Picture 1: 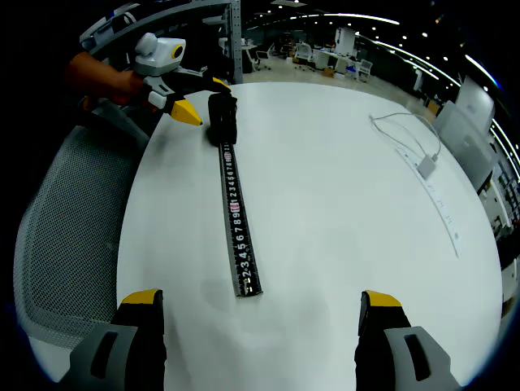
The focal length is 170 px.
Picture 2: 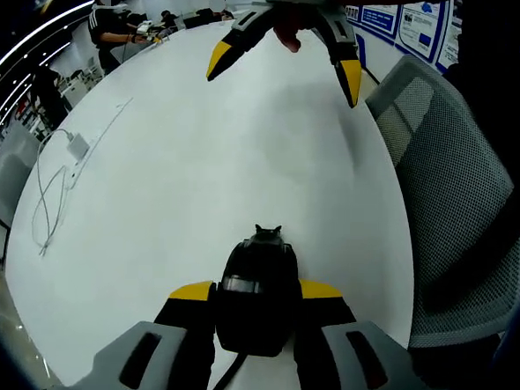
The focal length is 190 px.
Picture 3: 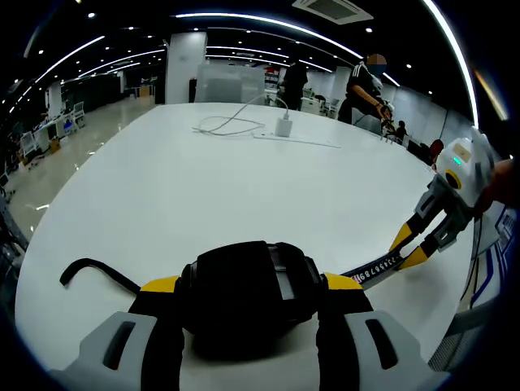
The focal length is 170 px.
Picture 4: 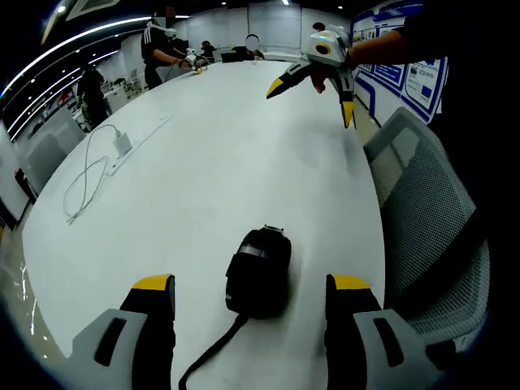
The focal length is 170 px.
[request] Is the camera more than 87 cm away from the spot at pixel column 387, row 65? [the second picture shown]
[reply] yes
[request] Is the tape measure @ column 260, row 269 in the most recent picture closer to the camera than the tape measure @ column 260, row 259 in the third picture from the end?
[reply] no
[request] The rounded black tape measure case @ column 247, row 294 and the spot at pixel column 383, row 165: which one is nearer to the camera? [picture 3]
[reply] the rounded black tape measure case @ column 247, row 294
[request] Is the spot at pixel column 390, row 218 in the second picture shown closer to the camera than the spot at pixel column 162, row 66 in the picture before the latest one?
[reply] yes
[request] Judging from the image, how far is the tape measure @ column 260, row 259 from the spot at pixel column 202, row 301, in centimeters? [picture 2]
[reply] roughly 3.8 cm
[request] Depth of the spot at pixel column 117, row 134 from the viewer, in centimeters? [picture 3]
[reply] roughly 40.8 cm
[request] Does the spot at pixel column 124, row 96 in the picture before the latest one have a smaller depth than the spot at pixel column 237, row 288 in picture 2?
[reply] no
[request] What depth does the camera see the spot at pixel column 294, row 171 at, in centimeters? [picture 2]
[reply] roughly 22.6 cm
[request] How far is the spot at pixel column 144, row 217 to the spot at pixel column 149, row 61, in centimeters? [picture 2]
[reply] roughly 84.1 cm
